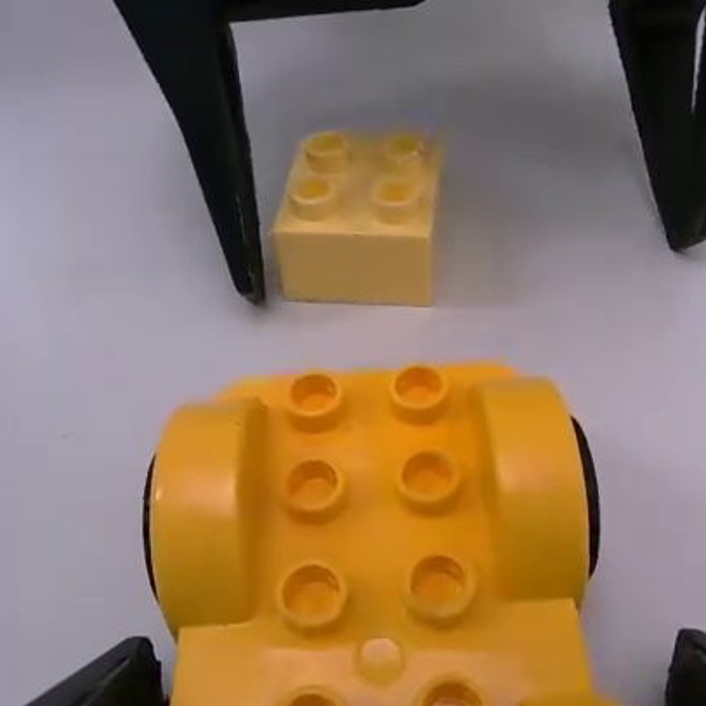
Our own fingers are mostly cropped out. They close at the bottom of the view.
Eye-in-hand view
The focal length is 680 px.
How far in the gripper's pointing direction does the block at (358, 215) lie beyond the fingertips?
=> Roughly 0.073m
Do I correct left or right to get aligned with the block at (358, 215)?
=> Left
